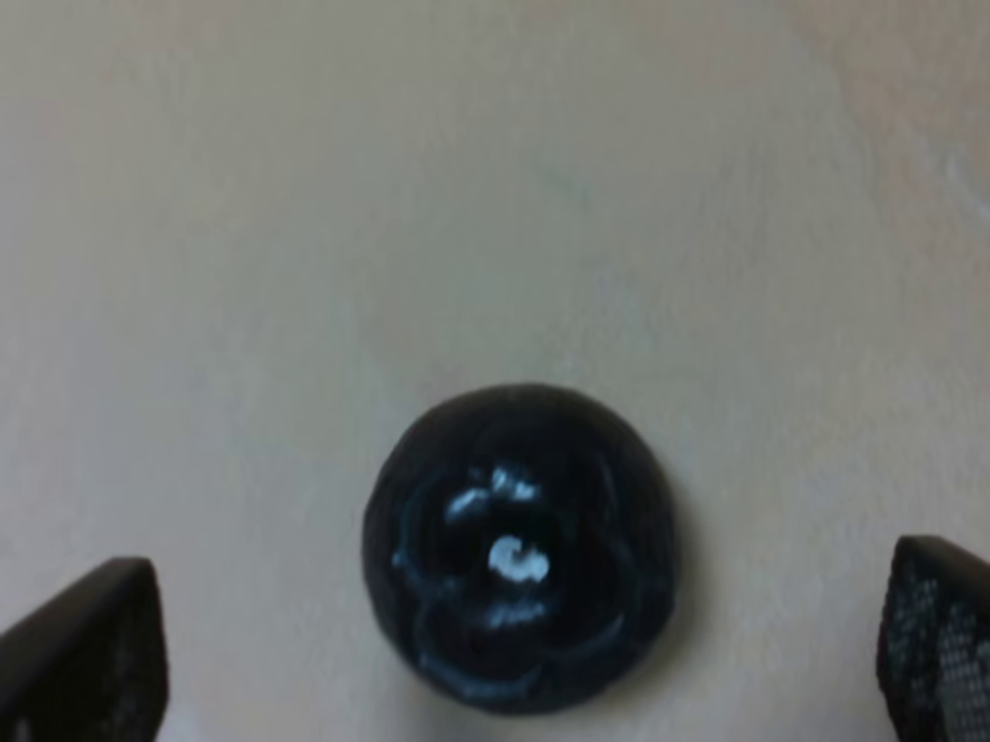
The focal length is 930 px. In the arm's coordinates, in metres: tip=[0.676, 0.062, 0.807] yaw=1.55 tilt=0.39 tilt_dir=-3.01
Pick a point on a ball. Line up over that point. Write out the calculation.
Ball: at (522, 547)
Going straight down, the gripper lands at: (532, 563)
Error right in the picture ≈ -0.001 m
Error up in the picture ≈ 0.002 m
Picture right, in the arm's axes = (cos(yaw), sin(yaw)) = (cos(1.55), sin(1.55)) = (0.021, 1.000)
Picture up, in the arm's axes = (-sin(yaw), cos(yaw)) = (-1.000, 0.021)
Move = error right × picture right + error up × picture up = -0.001 × (0.021, 1.000) + 0.002 × (-1.000, 0.021) = (-0.002, -0.001) m
Goal = tip + move = (0.676, 0.062) + (-0.002, -0.001) = (0.674, 0.061) m
Distance to move = √((-0.002)² + (-0.001)²) = 0.002 m
Already lined up (within 0.02 m)? 0.002 < 0.02, so yes
